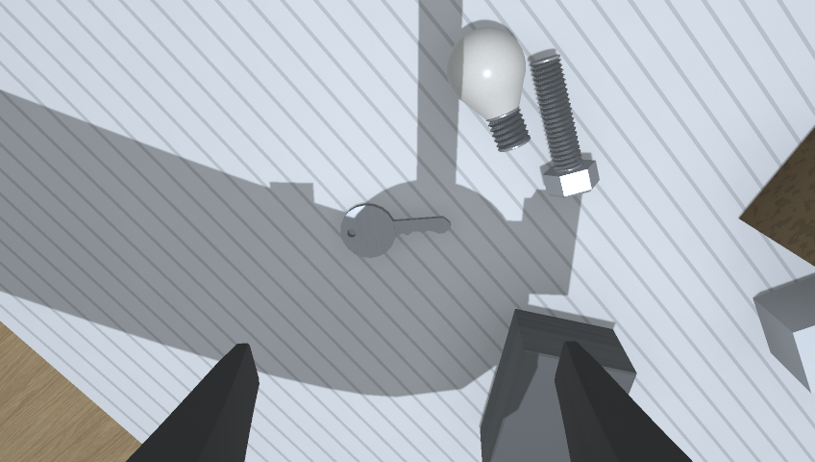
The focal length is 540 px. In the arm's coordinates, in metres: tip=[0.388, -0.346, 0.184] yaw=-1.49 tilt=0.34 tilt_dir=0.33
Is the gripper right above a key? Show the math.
Key: at (382, 229)
Spot straight below the gripper: (425, 240)
Offset right in the picture ≈ -0.019 m
Offset up in the picture ≈ 0.007 m
Picture right, in the arm's axes = (cos(yaw), sin(yaw)) = (cos(-1.49), sin(-1.49)) = (0.081, -0.997)
Picture up, in the arm's axes = (-sin(yaw), cos(yaw)) = (0.997, 0.081)
Move = offset right × picture right + offset up × picture up = -0.019 × (0.081, -0.997) + 0.007 × (0.997, 0.081) = (0.005, 0.020) m
Target = tip + move = (0.388, -0.346) + (0.005, 0.020) = (0.393, -0.326) m
Distance to move = √(0.005² + 0.020²) = 0.021 m
Lined up (within 0.02 m)? 0.021 ≥ 0.02, so no
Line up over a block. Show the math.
Block: at (530, 390)
Spot straight below the gripper: (425, 240)
Offset right in the picture ≈ 0.046 m
Offset up in the picture ≈ -0.051 m
Picture right, in the arm's axes = (cos(yaw), sin(yaw)) = (cos(-1.49), sin(-1.49)) = (0.081, -0.997)
Picture up, in the arm's axes = (-sin(yaw), cos(yaw)) = (0.997, 0.081)
Move = offset right × picture right + offset up × picture up = 0.046 × (0.081, -0.997) + (-0.051) × (0.997, 0.081) = (-0.047, -0.050) m
Target = tip + move = (0.388, -0.346) + (-0.047, -0.050) = (0.341, -0.396) m
Distance to move = √((-0.047)² + (-0.050)²) = 0.069 m
Already lined up (within 0.02 m)? 0.069 ≥ 0.02, so no
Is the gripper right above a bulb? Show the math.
Bulb: at (491, 82)
Spot straight below the gripper: (425, 240)
Offset right in the picture ≈ 0.025 m
Offset up in the picture ≈ 0.072 m
Picture right, in the arm's axes = (cos(yaw), sin(yaw)) = (cos(-1.49), sin(-1.49)) = (0.081, -0.997)
Picture up, in the arm's axes = (-sin(yaw), cos(yaw)) = (0.997, 0.081)
Move = offset right × picture right + offset up × picture up = 0.025 × (0.081, -0.997) + 0.072 × (0.997, 0.081) = (0.074, -0.019) m
Target = tip + move = (0.388, -0.346) + (0.074, -0.019) = (0.462, -0.365) m
Distance to move = √(0.074² + (-0.019)²) = 0.076 m
Lined up (within 0.02 m)? 0.076 ≥ 0.02, so no
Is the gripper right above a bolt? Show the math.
Bolt: at (561, 134)
Spot straight below the gripper: (425, 240)
Offset right in the picture ≈ 0.054 m
Offset up in the picture ≈ 0.051 m
Picture right, in the arm's axes = (cos(yaw), sin(yaw)) = (cos(-1.49), sin(-1.49)) = (0.081, -0.997)
Picture up, in the arm's axes = (-sin(yaw), cos(yaw)) = (0.997, 0.081)
Move = offset right × picture right + offset up × picture up = 0.054 × (0.081, -0.997) + 0.051 × (0.997, 0.081) = (0.055, -0.050) m
Target = tip + move = (0.388, -0.346) + (0.055, -0.050) = (0.443, -0.396) m
Distance to move = √(0.055² + (-0.050)²) = 0.074 m
Lined up (within 0.02 m)? 0.074 ≥ 0.02, so no
